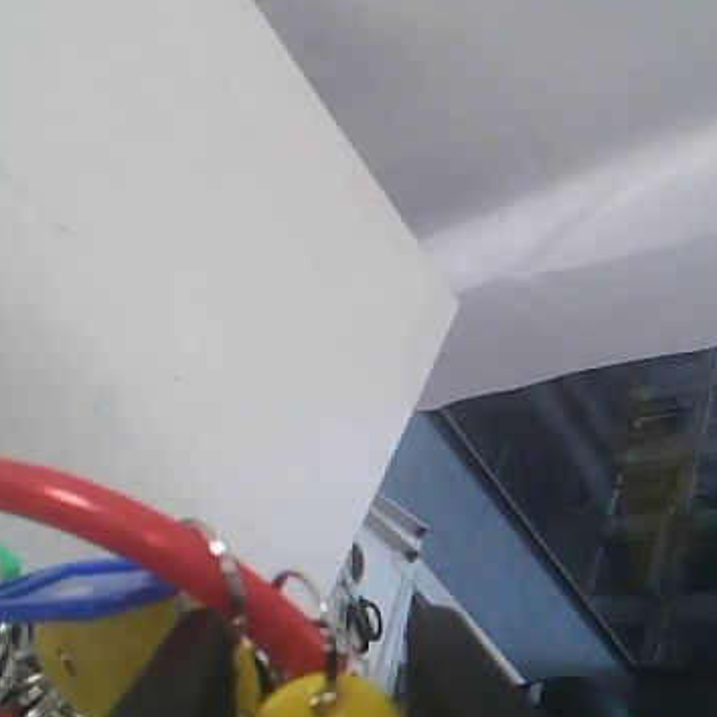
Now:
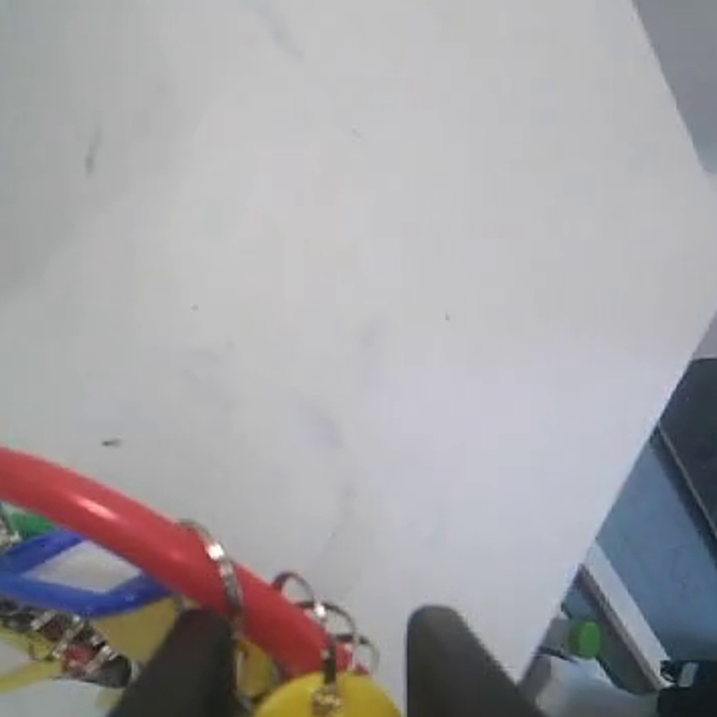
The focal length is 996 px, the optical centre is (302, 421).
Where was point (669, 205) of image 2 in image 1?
[381, 265]
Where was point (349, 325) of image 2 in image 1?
[79, 396]
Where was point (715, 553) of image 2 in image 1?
[559, 582]
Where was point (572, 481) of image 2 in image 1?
[321, 510]
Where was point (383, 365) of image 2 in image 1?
[118, 428]
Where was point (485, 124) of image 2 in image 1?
[191, 214]
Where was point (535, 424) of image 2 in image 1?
[277, 464]
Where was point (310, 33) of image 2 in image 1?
[9, 154]
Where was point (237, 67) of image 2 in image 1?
out of view
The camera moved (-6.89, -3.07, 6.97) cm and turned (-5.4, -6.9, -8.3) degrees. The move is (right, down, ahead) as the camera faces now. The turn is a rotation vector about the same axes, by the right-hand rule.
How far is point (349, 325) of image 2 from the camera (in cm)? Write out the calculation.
Match in image 1: (79, 396)
Lens distortion: small
With the camera's turn undone = (79, 396) rotated by (5.4, 6.9, 8.3) degrees = (213, 280)
Disparity in x = 213 - 349 = -136 px
Pixels from centre = 213 - 302 = -89 px
Depth = (focal length * move right - pixels from centre * move ahead) / disparity = (996 * (-6.89) - (-89) * 6.97) / (-136) = (-6862.44 - (-620.33)) / (-136) = -6242.11 / (-136) = 45.9 cm
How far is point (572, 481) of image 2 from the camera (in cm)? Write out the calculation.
Match in image 1: (321, 510)
Lens distortion: small
With the camera's turn undone = (321, 510) rotated by (5.4, 6.9, 8.3) degrees = (435, 427)
Disparity in x = 435 - 572 = -137 px
Pixels from centre = 435 - 302 = 133 px
Depth = (focal length * move right - pixels from centre * move ahead) / disparity = (996 * (-6.89) - 133 * 6.97) / (-137) = (-6862.44 - 927.01) / (-137) = -7789.45 / (-137) = 56.9 cm
